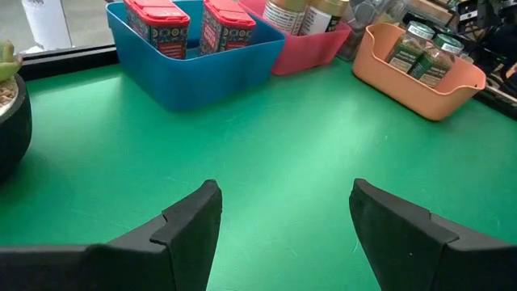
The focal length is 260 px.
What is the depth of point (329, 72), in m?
0.447
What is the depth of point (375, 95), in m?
0.432
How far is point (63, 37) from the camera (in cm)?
161.7
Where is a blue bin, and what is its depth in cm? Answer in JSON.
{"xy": [187, 83], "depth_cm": 26.9}
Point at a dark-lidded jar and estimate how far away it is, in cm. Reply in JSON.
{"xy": [405, 53], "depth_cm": 45.5}
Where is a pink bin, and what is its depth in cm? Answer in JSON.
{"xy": [309, 51], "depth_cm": 41.8}
